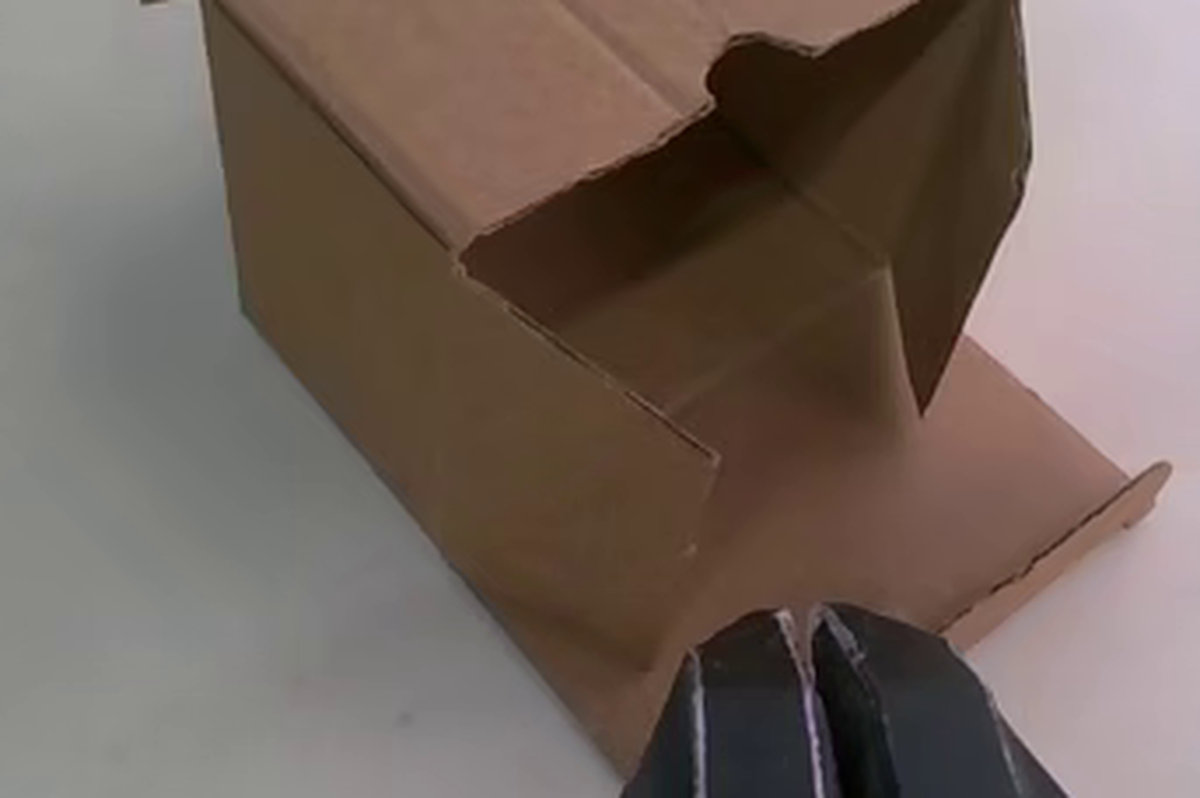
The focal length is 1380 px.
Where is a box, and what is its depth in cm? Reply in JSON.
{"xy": [624, 120], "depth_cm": 19.8}
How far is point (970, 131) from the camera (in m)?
0.241
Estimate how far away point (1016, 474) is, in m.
0.264
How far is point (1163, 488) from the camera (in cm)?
26.6
